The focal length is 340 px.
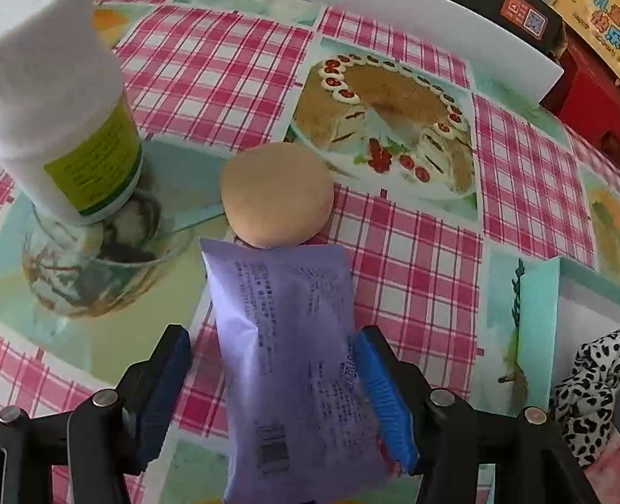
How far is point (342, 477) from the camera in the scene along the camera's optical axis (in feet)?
0.316

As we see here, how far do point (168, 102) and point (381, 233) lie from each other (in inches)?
5.23

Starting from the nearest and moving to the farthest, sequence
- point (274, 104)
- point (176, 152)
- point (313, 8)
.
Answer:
point (176, 152)
point (274, 104)
point (313, 8)

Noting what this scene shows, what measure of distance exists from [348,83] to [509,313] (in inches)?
6.37

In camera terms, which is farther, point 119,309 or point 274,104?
point 274,104

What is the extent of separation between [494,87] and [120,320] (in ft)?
1.000

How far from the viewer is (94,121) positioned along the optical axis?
3.42 inches

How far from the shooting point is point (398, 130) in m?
0.186

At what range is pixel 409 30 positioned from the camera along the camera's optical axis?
0.267 meters

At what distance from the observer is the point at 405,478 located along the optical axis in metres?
0.115

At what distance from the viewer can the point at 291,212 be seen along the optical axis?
0.138 m

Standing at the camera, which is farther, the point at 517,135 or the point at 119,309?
the point at 517,135

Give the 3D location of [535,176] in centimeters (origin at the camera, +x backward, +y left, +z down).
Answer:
(-20.3, -16.4, -5.2)

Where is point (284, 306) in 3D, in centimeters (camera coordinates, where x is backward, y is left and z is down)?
(-10.8, 0.8, 1.7)

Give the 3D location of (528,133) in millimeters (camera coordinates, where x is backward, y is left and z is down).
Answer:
(-219, -178, -92)

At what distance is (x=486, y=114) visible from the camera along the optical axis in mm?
213

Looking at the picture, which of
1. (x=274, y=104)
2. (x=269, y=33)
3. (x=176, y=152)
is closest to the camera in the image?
(x=176, y=152)

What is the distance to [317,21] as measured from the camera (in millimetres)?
212

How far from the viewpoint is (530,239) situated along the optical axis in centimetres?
17.8

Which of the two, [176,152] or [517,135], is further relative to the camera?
[517,135]

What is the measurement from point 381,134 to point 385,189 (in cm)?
3.8

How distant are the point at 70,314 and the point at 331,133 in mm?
155

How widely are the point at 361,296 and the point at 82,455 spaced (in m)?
0.118
